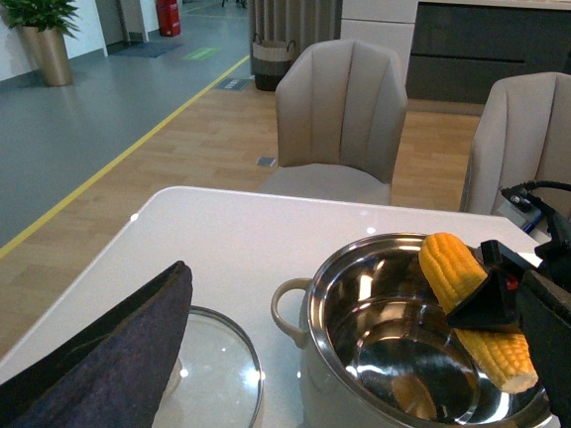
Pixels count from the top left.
Estimate the sideways and vertical offset of the lid at pixel (223, 373) from the gripper's line of sight. [centimeters] Leave out the unit. Positive means right and down. -12.0, +35.0
How far must the arm move sideways so the gripper is aligned with the corn at pixel (452, 267), in centimeters? Leave out the unit. Count right as positive. +10.4
Robot, how far forward along the tool axis is the corn at pixel (452, 267) from your fingertips, in centimeters? Leave out the unit. 17.5
wrist cam: the pot at pixel (333, 295) above or below the jaws' center line, how far
[centimeters] Leave out the unit. Count down as positive. +23.1
How far ahead of your fingertips is the lid at pixel (223, 373), counting only the way the gripper faces, in centimeters? Leave out the unit. 22.5
